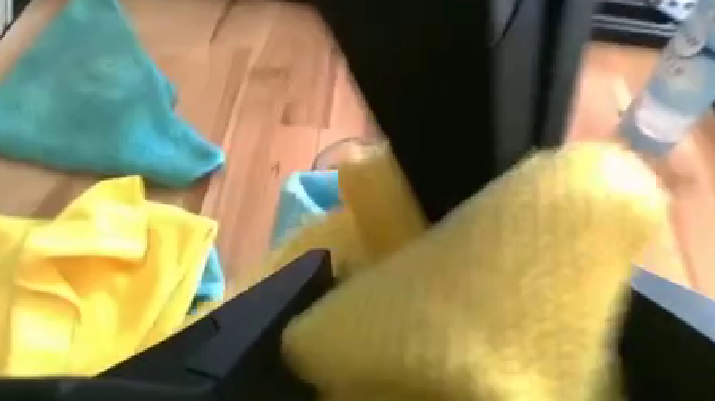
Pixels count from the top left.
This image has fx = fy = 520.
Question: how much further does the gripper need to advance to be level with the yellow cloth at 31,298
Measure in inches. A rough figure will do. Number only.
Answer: 6

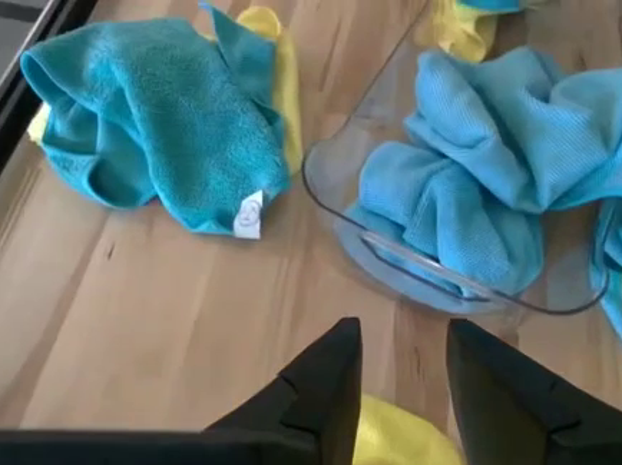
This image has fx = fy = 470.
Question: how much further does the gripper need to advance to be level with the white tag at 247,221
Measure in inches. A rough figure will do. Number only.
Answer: 9

